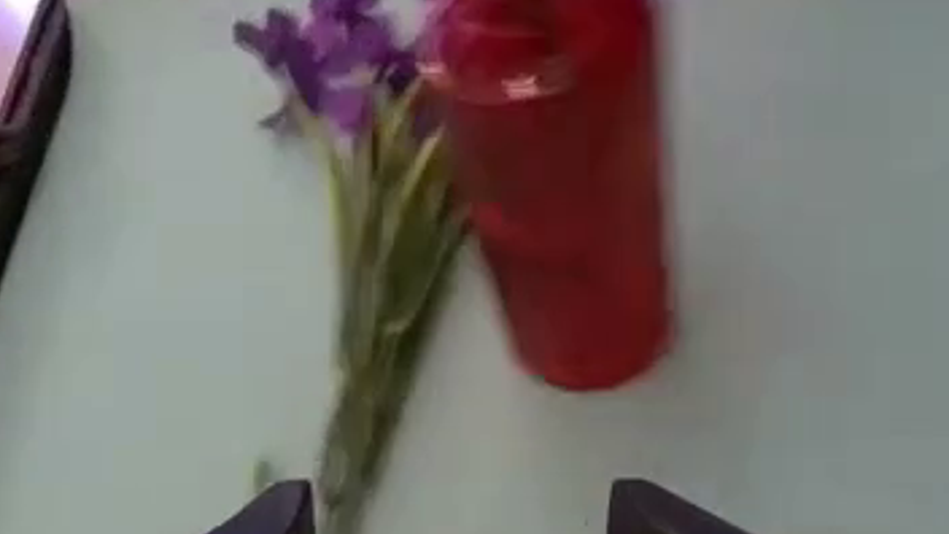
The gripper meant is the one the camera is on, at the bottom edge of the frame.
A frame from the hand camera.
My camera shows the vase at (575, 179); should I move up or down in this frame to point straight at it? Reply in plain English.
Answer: Should be up.
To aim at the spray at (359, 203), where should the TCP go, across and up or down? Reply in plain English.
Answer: Adjust 1.8 cm to the left and 0.7 cm up.
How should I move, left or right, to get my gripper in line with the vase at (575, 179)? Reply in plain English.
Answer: Right, no doubt.
